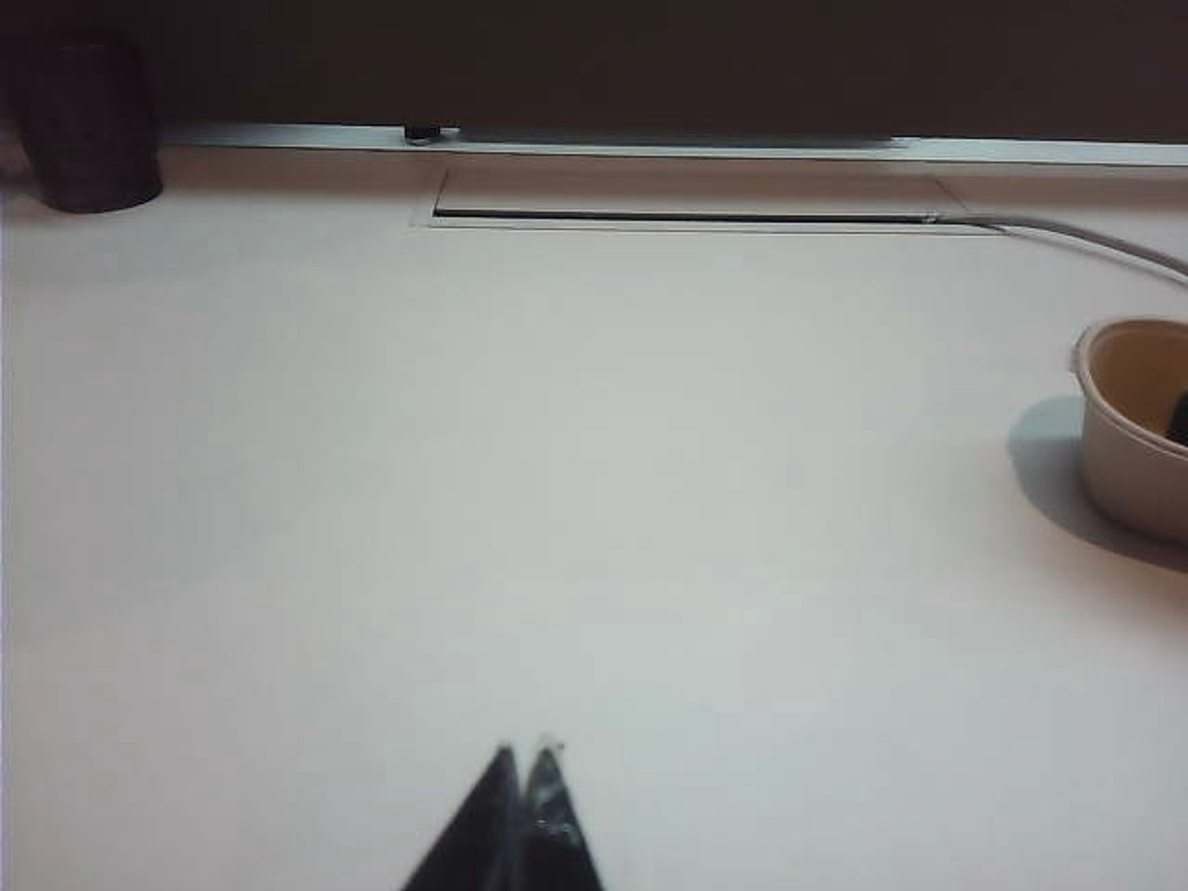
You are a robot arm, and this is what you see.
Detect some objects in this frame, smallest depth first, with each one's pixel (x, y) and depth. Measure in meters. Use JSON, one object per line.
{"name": "beige bowl", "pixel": [1131, 372], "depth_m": 0.353}
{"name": "black cup", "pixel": [80, 101], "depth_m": 0.500}

